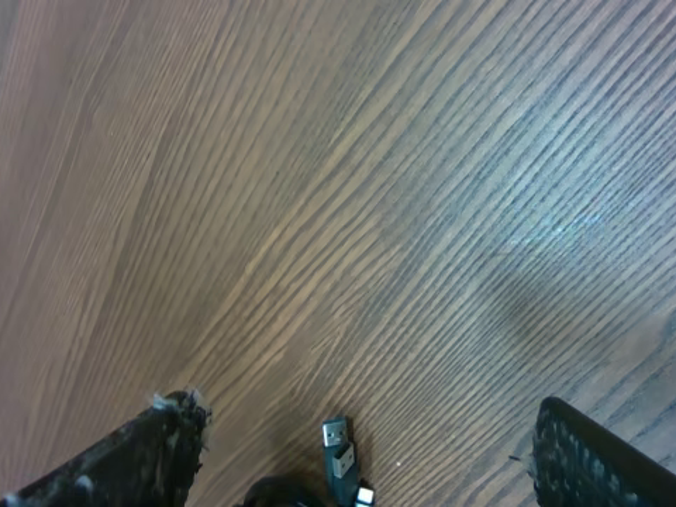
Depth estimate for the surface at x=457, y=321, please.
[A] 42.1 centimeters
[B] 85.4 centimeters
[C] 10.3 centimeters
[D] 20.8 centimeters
[D]
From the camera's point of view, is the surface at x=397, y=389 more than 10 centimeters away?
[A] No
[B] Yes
[B]
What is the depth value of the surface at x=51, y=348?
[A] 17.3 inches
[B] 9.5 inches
[A]
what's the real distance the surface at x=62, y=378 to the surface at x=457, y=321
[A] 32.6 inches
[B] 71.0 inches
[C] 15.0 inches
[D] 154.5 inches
[C]
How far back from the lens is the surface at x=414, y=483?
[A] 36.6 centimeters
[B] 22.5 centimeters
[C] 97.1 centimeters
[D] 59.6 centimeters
[B]
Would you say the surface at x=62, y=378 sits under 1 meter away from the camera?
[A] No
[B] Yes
[B]
